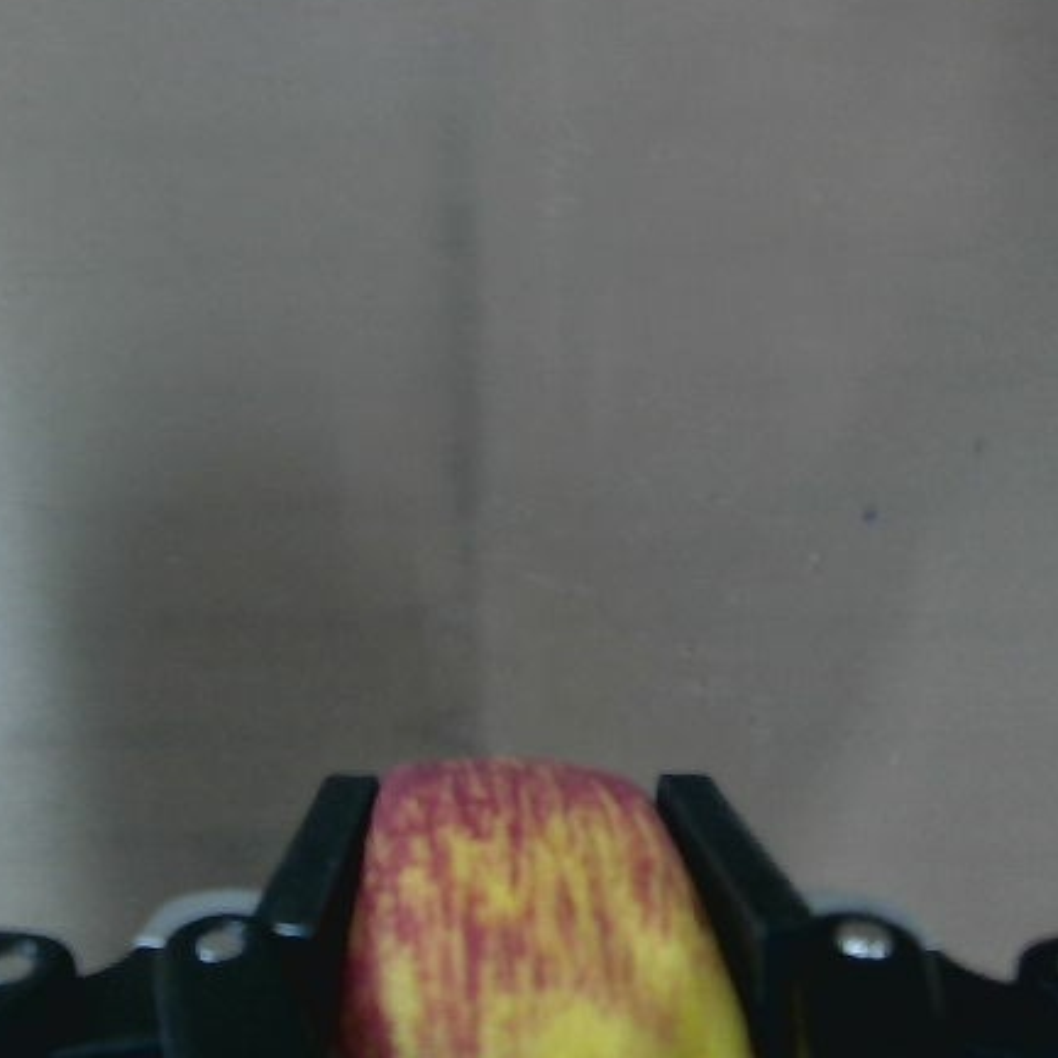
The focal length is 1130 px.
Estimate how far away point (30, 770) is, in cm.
17.8
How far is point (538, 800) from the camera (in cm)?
12.9
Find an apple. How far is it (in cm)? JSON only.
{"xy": [531, 922], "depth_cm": 11.4}
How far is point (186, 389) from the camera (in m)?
0.167
